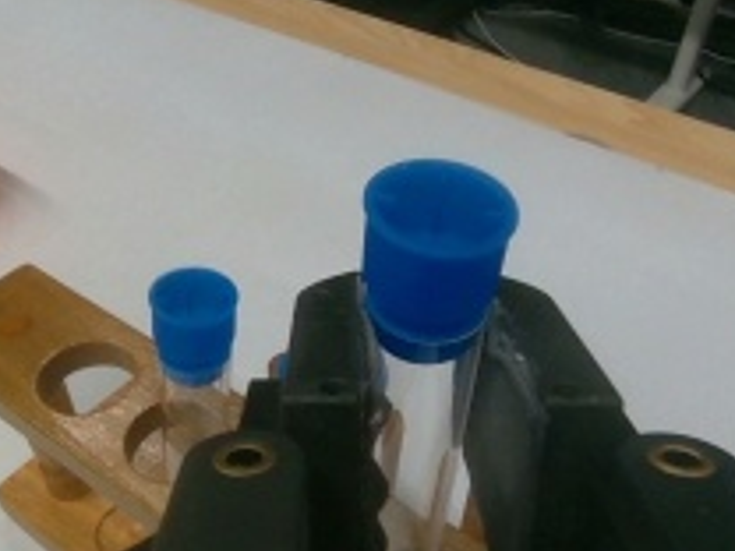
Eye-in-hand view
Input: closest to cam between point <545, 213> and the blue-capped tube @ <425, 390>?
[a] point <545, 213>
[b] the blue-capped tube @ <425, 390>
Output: [b]
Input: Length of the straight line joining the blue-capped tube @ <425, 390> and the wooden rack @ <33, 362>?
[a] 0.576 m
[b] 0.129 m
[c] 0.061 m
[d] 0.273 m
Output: [b]
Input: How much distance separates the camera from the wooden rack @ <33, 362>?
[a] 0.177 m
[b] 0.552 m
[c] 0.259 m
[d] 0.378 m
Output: [a]
